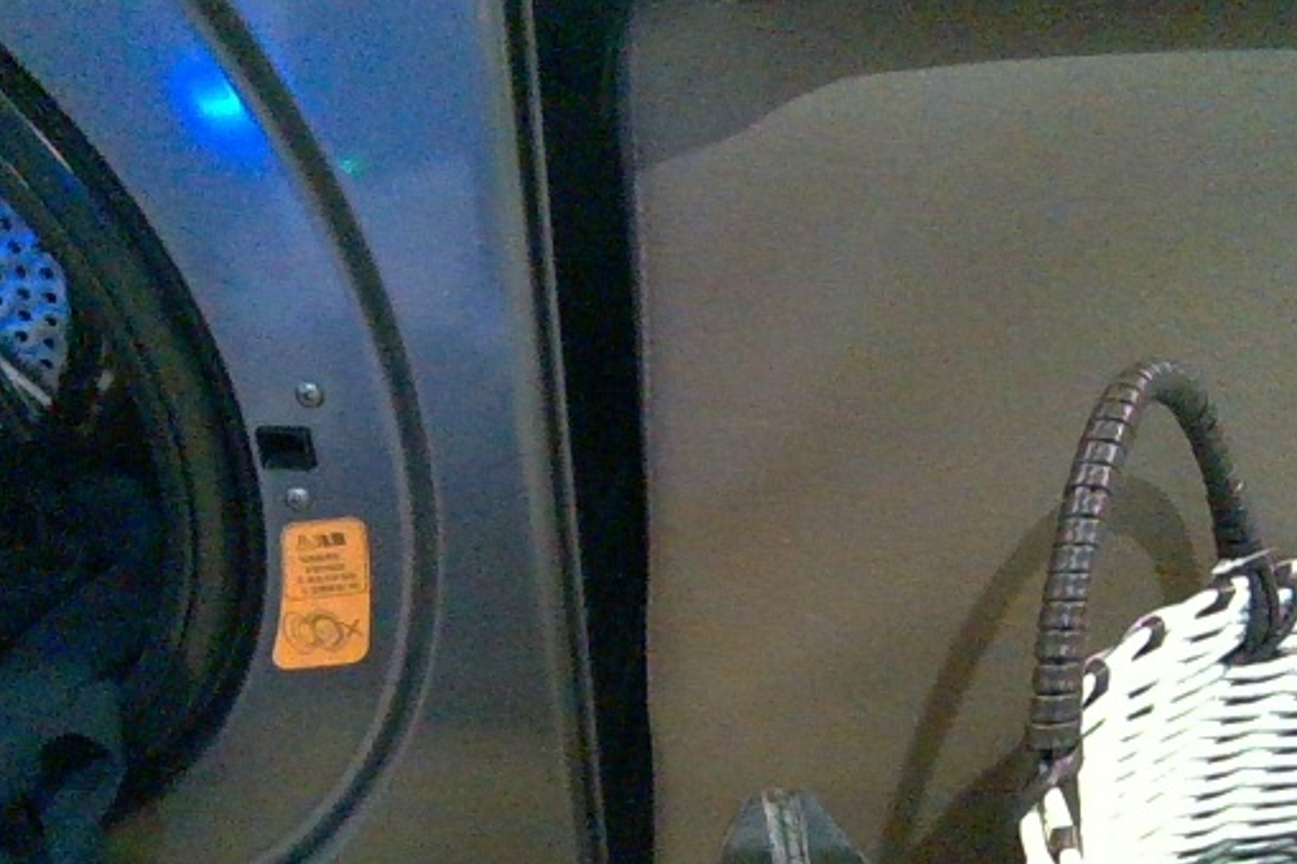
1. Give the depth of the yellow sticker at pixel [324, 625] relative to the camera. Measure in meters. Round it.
0.38 m.
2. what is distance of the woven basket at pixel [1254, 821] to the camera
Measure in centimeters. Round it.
39 cm.
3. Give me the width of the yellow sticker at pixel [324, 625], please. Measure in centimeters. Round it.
3 cm.
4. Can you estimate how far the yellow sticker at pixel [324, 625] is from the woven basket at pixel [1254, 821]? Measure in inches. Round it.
14 in.
